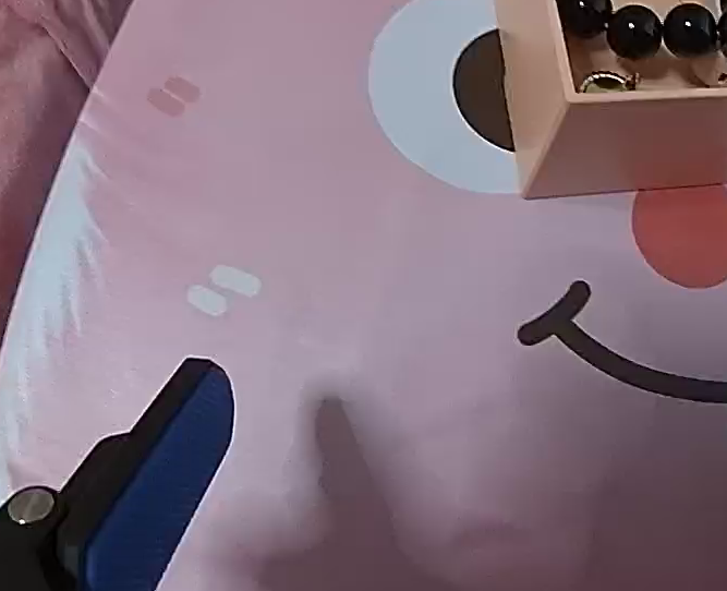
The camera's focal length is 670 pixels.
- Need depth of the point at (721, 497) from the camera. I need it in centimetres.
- Approximately 14.5 centimetres
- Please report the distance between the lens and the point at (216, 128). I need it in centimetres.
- Approximately 17.3 centimetres
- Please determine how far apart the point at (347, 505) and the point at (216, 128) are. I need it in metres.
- Approximately 0.101 metres
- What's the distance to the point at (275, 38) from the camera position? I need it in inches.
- Approximately 7.1 inches
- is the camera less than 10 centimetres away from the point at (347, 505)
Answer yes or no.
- No
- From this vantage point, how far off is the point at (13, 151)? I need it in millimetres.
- Approximately 378 millimetres
